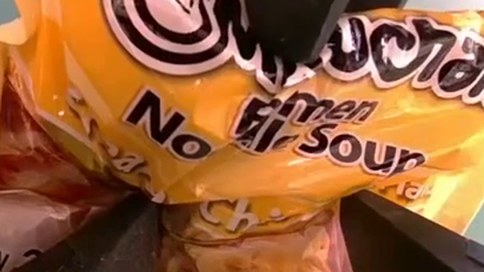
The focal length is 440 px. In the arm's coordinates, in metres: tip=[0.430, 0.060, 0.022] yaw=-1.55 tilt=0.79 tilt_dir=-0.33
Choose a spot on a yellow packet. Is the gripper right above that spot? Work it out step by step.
Yellow packet: pixel (304, 71)
Going straight down, the gripper lands at: (265, 212)
Error right in the image ~ -0.009 m (measured parallel to the ground, though from here the point appears right of the landing spot)
Error up in the image ~ 0.018 m
Image right, in the arm's axes = (cos(yaw), sin(yaw)) = (cos(-1.55), sin(-1.55)) = (0.021, -1.000)
Image up, in the arm's axes = (-sin(yaw), cos(yaw)) = (1.000, 0.021)
Move = error right * image right + error up * image up = -0.009 * (0.021, -1.000) + 0.018 * (1.000, 0.021) = (0.018, 0.009) m
Target = tip + move = (0.430, 0.060) + (0.018, 0.009) = (0.448, 0.069) m
Length of the move = sqrt(0.018**2 + 0.009**2) = 0.02012 m
Lined up (within 0.02 m)? 0.02012 >= 0.02, so no
